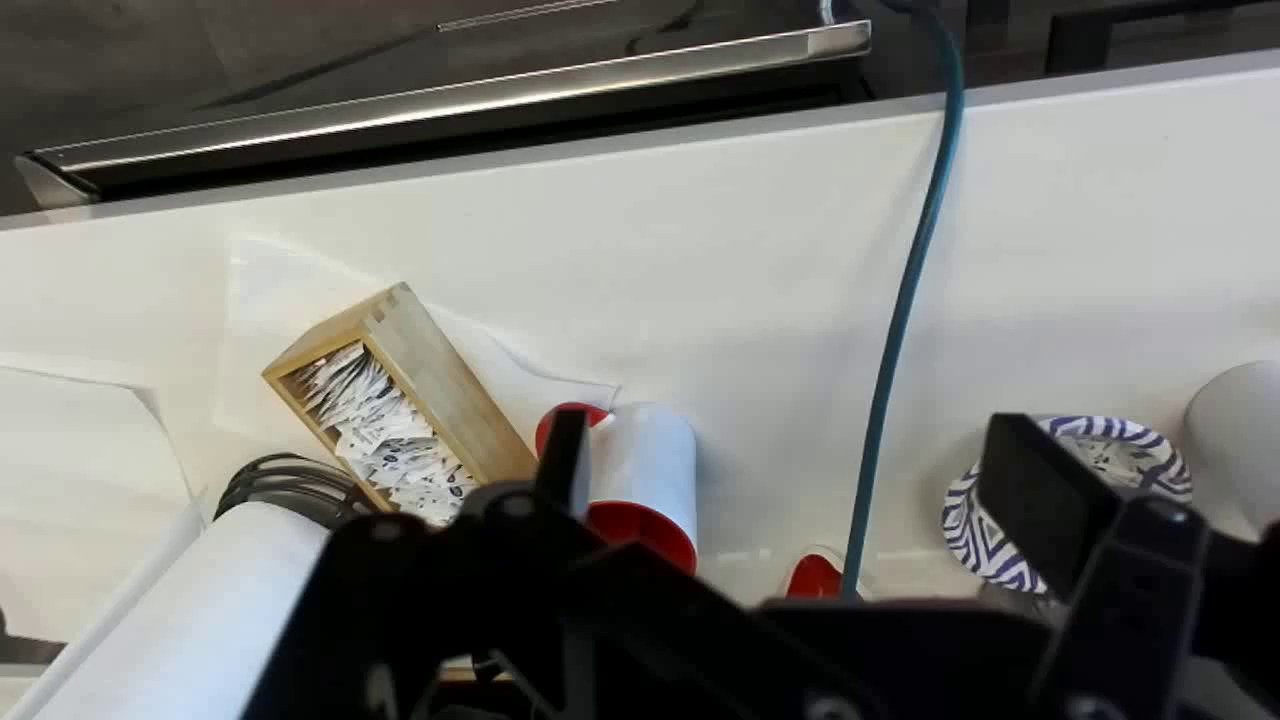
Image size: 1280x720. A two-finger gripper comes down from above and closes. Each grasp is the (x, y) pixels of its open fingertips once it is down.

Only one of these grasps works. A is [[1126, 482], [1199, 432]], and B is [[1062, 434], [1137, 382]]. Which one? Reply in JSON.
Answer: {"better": "B", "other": "slips"}

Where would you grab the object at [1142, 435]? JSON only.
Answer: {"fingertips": [[1082, 447], [1175, 386]]}

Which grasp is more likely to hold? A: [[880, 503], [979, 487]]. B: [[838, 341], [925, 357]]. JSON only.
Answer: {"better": "B", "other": "misses"}

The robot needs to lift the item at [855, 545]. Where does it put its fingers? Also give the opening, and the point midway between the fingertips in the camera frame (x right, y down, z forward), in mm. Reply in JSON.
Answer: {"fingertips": [[859, 337], [909, 347]], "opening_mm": 29, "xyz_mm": [136, -12, 419]}

